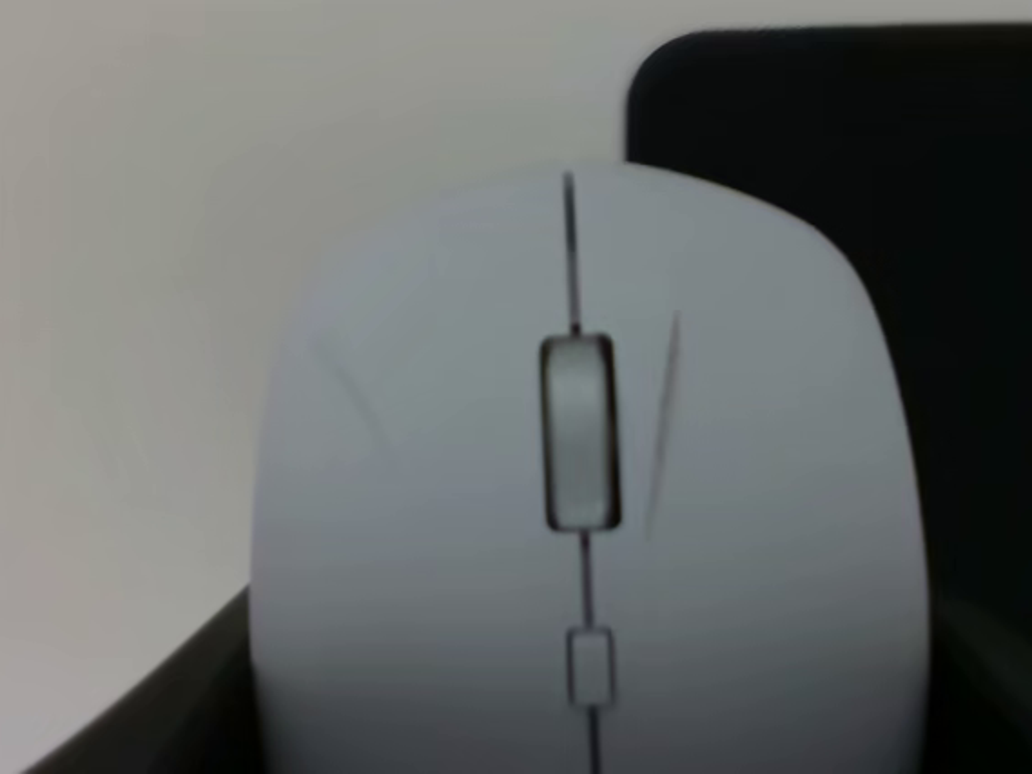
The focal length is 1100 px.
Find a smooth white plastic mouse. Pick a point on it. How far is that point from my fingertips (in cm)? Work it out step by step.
Where the fingertips would meet: at (594, 614), depth ~ 12.4 cm
Smooth white plastic mouse: at (586, 512), depth ~ 8.9 cm
Forward = object depth - fingertip depth = 8.9 - 12.4 = -3.5 cm
Right of the fingertips ~ -0.2 cm
Down from the fingertips ~ -1.7 cm
Total distance = sqrt(forward**2 + right**2 + down**2) = sqrt((-3.5)**2 + (-0.2)**2 + (-1.7)**2) = 3.9 cm
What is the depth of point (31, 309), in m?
0.233
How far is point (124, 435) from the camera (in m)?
0.233
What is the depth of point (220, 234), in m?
0.235
